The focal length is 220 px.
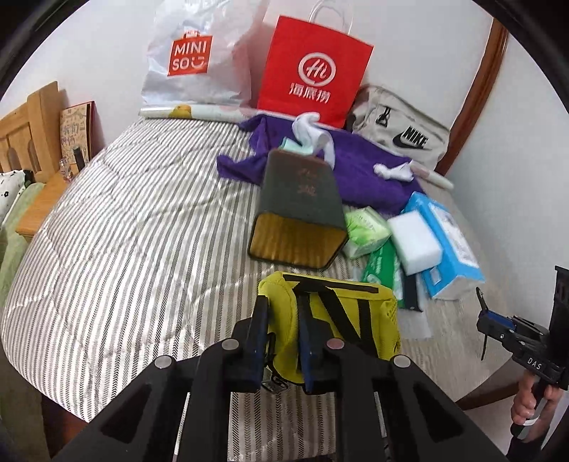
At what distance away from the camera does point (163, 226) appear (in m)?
0.205

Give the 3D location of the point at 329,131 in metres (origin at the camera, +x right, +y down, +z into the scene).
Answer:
(0.102, -0.245, 0.410)

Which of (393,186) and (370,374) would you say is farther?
(393,186)

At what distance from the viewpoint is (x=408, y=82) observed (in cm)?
45.3

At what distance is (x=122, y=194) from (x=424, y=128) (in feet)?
2.313

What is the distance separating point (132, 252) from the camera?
0.176 meters

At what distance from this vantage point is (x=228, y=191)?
0.263 m

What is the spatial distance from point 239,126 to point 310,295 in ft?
1.222

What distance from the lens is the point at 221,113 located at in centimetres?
37.3

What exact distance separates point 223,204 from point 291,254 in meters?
0.107

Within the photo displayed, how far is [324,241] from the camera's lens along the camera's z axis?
184mm

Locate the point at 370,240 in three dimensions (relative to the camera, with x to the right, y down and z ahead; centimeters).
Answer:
(10.0, -0.7, 23.1)

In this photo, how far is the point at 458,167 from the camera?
595mm

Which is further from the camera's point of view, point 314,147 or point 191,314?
point 314,147

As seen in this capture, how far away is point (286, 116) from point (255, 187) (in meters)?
0.236

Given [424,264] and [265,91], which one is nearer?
[424,264]

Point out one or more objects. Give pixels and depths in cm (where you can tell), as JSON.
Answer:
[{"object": "striped bed", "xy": [125, 213], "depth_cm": 20.0}, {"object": "red paper bag", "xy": [313, 71], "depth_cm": 37.1}, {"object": "white Miniso bag", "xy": [192, 57]}, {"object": "white sponge block", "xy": [414, 242], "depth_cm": 23.0}]

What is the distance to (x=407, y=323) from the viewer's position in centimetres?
20.2
